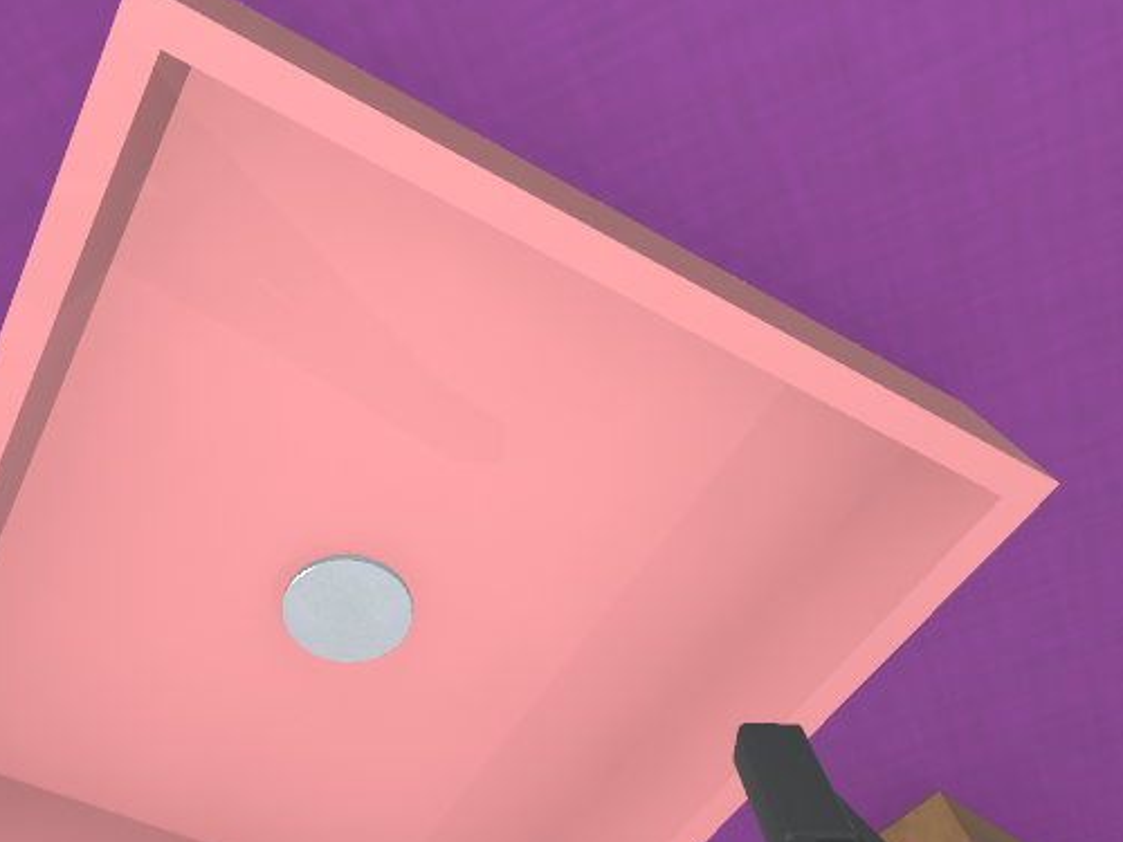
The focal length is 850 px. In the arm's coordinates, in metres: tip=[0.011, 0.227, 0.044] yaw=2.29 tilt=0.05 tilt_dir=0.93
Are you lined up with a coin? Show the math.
Coin: at (347, 607)
Where the gripper would land: (372, 576)
Offset right in the picture ~ -0.005 m
Offset up in the picture ~ -0.007 m
Picture right, in the arm's axes = (cos(yaw), sin(yaw)) = (cos(2.29), sin(2.29)) = (-0.659, 0.752)
Picture up, in the arm's axes = (-sin(yaw), cos(yaw)) = (-0.752, -0.659)
Move = offset right * picture right + offset up * picture up = -0.005 * (-0.659, 0.752) + (-0.007) * (-0.752, -0.659) = (0.009, 0.001) m
New position = tip + move = (0.011, 0.227) + (0.009, 0.001) = (0.020, 0.228) m
Distance to move = sqrt(0.009**2 + 0.001**2) = 0.009 m
Lined up (within 0.02 m)? 0.009 < 0.02, so yes
